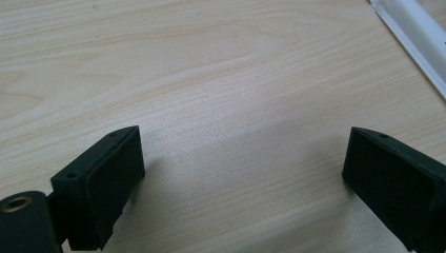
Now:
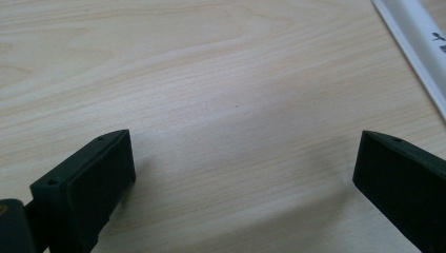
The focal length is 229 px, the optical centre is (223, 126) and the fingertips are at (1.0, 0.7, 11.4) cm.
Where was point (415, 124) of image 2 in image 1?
[438, 136]
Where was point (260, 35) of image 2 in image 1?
[268, 52]
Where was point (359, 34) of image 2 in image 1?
[368, 46]
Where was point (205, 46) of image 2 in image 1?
[214, 66]
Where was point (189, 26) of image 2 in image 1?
[197, 47]
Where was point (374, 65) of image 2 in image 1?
[387, 77]
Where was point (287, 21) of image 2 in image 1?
[294, 38]
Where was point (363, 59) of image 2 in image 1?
[375, 71]
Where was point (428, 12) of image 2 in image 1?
[437, 21]
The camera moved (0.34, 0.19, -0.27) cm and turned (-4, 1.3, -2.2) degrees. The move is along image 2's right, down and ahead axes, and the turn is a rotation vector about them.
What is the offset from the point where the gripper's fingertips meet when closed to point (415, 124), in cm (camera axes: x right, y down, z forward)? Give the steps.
In image 1: (438, 136)
Lens distortion: small, but the parallax is too slight for a reliable depth
Estimated depth: about 11.2 cm
Right of the camera = (x - centre x) * depth / focal length = (415 - 223) * 11.2 / 229 = 9.4 cm
Down from the camera = (y - centre y) * depth / focal length = (124 - 126) * 11.2 / 229 = -0.1 cm
From the fingertips = (right, down, depth) - fingertips = (9.4, -0.1, 11.2) - (1.0, 0.7, 11.4) = (8.4, -0.8, -0.2) cm
Between the fingers? no
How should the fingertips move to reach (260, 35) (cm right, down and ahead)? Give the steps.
In image 1: (268, 52)
Lens distortion: small
Corrected for the turn = (268, 52) rotated by (4, -1.3, 2.2) degrees = (267, 36)
Shift in x = 267 - 260 = 7 px, too small to triangulate
Estimated depth: about 13.0 cm
Right of the camera = (x - centre x) * depth / focal length = (260 - 223) * 13.0 / 229 = 2.1 cm
Down from the camera = (y - centre y) * depth / focal length = (35 - 126) * 13.0 / 229 = -5.2 cm
From the fingertips = (right, down, depth) - fingertips = (2.1, -5.2, 13.0) - (1.0, 0.7, 11.4) = (1.1, -5.9, 1.6) cm
Between the fingers? no
